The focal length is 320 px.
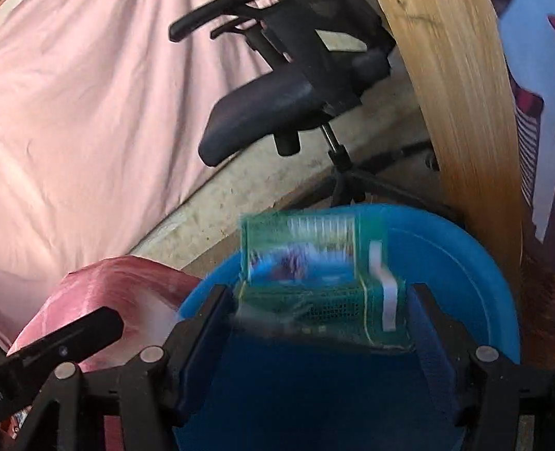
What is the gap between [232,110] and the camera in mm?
656

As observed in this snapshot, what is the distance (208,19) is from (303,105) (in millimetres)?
220

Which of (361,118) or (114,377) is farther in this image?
(361,118)

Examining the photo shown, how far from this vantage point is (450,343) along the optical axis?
0.242ft

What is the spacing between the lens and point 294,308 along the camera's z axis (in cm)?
11.1

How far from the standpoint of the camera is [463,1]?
0.293 metres

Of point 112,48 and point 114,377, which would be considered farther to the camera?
point 112,48

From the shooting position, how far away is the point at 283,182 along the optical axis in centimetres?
129.1

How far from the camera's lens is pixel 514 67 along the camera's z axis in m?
0.119

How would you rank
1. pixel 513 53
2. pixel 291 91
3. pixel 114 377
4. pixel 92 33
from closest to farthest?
pixel 114 377, pixel 513 53, pixel 291 91, pixel 92 33

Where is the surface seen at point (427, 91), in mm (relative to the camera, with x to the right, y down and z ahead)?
(270, -246, 499)

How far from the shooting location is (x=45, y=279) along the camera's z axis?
107.1cm

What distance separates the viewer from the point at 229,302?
4.42 inches

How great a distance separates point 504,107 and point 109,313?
20.27 inches

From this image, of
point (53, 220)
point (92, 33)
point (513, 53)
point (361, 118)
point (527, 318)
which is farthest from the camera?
point (361, 118)

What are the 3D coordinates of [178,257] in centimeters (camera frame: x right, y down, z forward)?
(-42.0, 13.4, 129.2)

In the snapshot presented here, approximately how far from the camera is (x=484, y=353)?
6.6cm

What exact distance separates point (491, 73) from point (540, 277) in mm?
322

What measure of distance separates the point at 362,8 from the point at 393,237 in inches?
17.44

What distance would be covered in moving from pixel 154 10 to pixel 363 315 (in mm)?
1144

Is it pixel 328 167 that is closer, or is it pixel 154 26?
pixel 154 26

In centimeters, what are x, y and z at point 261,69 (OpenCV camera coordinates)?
(-6.5, -54.0, 101.5)

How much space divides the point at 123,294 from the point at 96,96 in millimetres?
915
